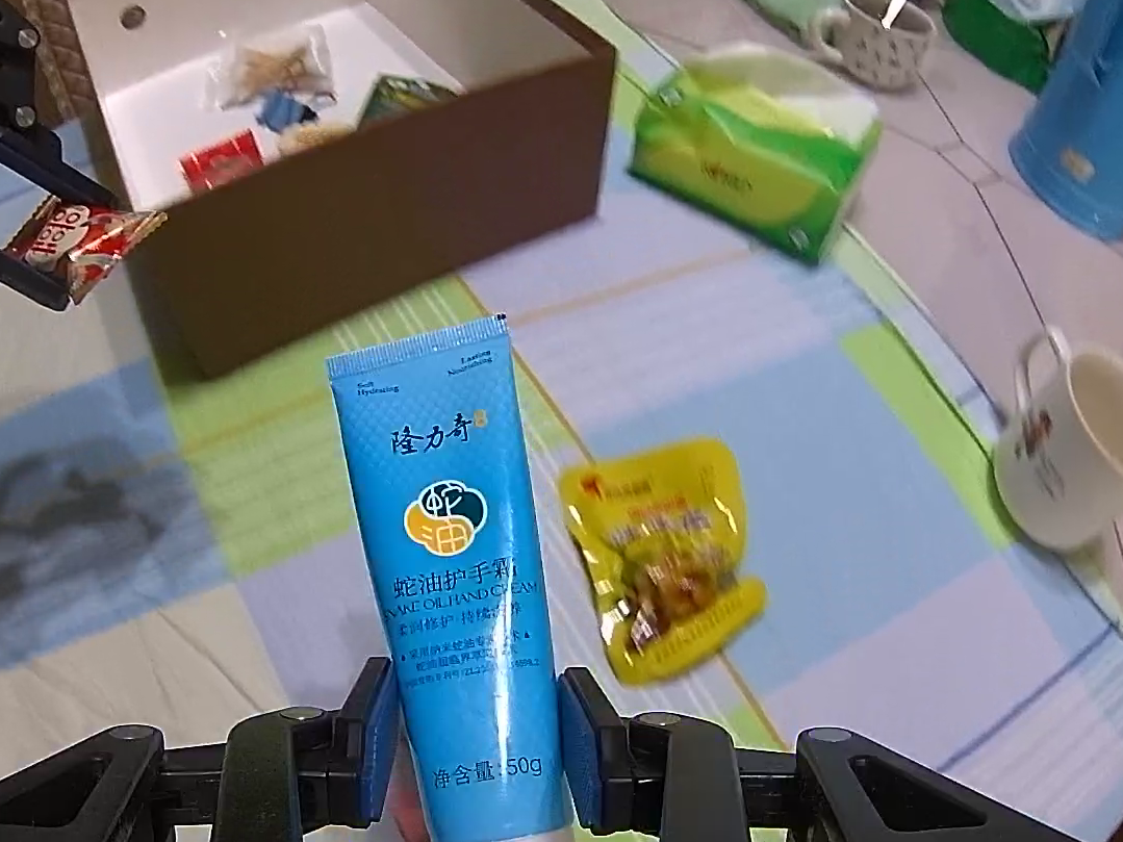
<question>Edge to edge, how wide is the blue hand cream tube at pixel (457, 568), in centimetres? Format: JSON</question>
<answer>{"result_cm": 3.2}</answer>
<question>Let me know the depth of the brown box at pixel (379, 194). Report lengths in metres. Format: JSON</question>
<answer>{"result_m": 0.348}</answer>
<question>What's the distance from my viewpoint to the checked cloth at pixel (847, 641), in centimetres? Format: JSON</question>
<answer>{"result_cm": 32.9}</answer>
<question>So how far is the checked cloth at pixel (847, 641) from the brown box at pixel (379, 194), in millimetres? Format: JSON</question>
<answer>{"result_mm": 304}</answer>
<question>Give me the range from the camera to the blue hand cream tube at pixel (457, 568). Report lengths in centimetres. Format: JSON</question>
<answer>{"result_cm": 14.8}</answer>
